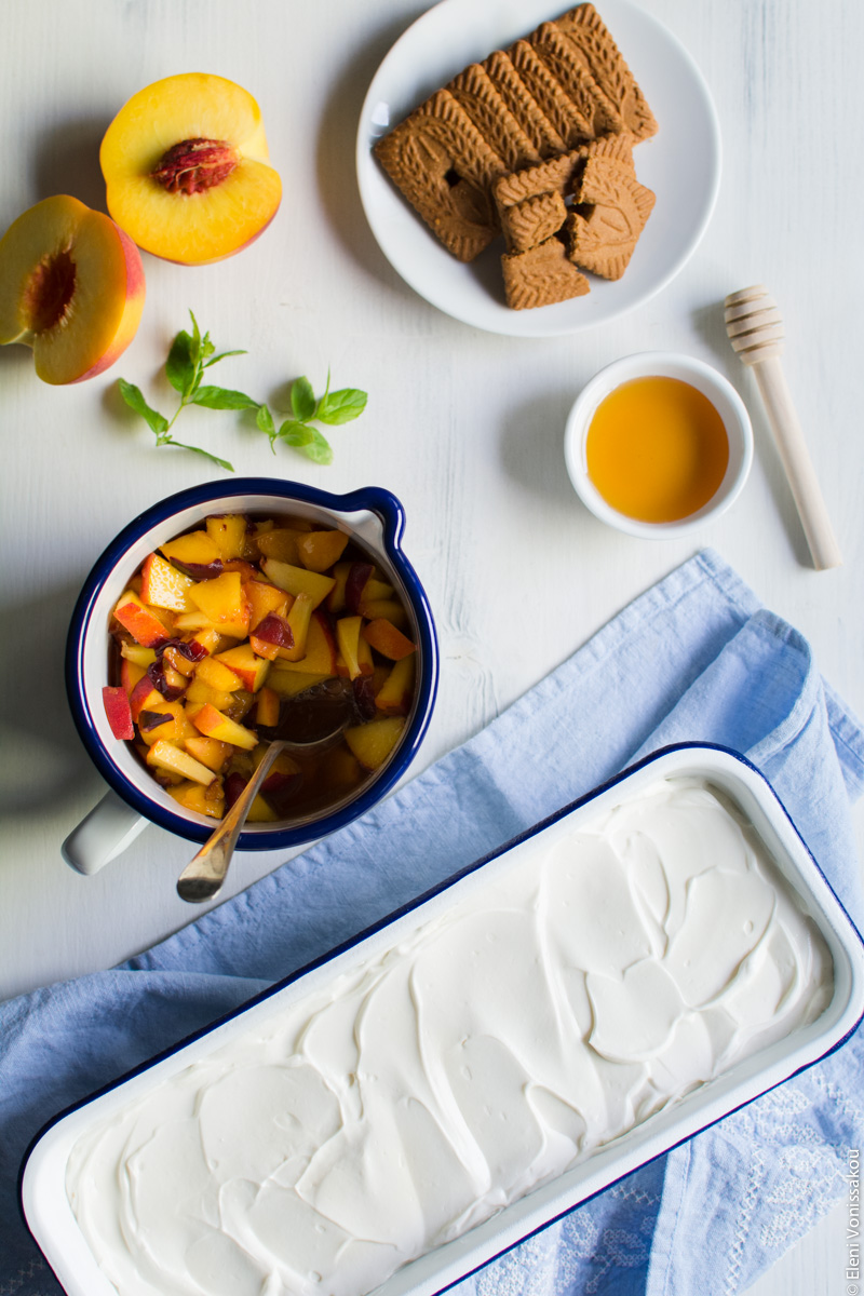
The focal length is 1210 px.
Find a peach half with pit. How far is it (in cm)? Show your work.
Location: (190, 169)
Edges: (171, 77), (208, 260)
Size in the image = √((208 - 171)² + (260 - 77)²) = 187 px
Physical size ≈ 7.6 cm
Distance = focal length × physical size / size in the image = 1210 × 7.6 / 187 = 49.2 cm
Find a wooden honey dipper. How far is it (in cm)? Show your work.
Location: (781, 410)
Edges: (742, 289), (831, 566)
Size in the image = √((831 - 742)² + (566 - 289)²) = 291 px
Physical size ≈ 12.6 cm
Distance = focal length × physical size / size in the image = 1210 × 12.6 / 291 = 52.4 cm
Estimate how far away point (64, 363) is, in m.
0.49
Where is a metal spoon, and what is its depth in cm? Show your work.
Location: (232, 823)
Edges: (180, 899), (343, 683)
Size in the image = √((343 - 180)² + (899 - 683)²) = 271 px
Physical size ≈ 10.2 cm
Distance = focal length × physical size / size in the image = 1210 × 10.2 / 271 = 45.5 cm
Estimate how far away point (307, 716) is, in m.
0.48
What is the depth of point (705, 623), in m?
0.54
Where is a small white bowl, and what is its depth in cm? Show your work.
Location: (663, 370)
Edges: (565, 454), (748, 421)
Size in the image = √((748 - 565)² + (454 - 421)²) = 186 px
Physical size ≈ 7.9 cm
Distance = focal length × physical size / size in the image = 1210 × 7.9 / 186 = 51.4 cm
